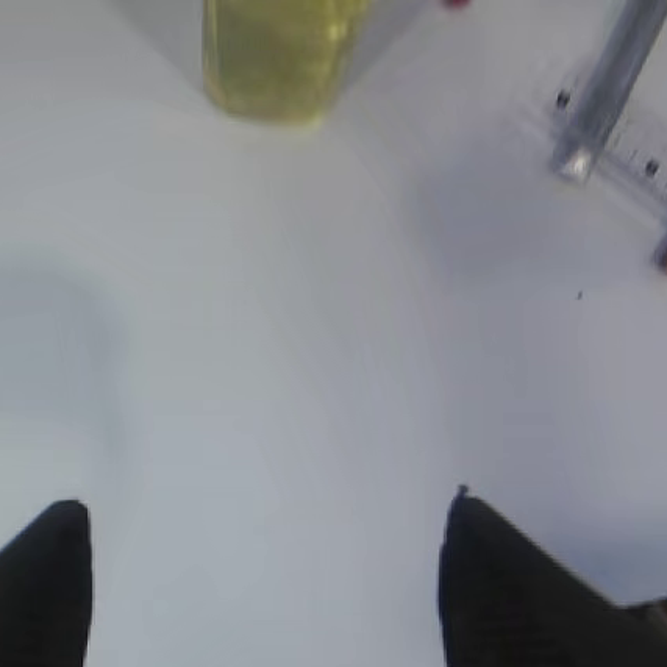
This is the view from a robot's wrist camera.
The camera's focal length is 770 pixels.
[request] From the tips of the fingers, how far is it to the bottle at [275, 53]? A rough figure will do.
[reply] The bottle at [275, 53] is 22cm away.
